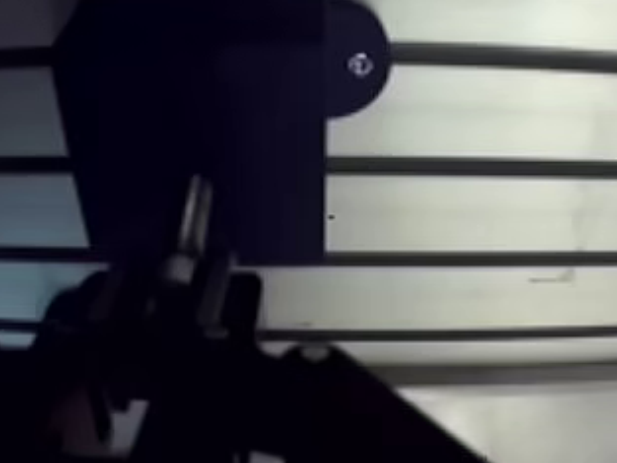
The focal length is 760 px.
Q: From where this photo was taken, how far away is the screw at 355,64? Roughly is fine.
A: 10 inches.
Q: please estimate depth for point 351,347
Roughly is fine.
A: 15 inches.
Q: Distance from camera: which is greater, point 545,150 or point 168,264?
A: Point 545,150.
Q: Say the depth of point 12,40. Roughly is fine.
A: 10 inches.
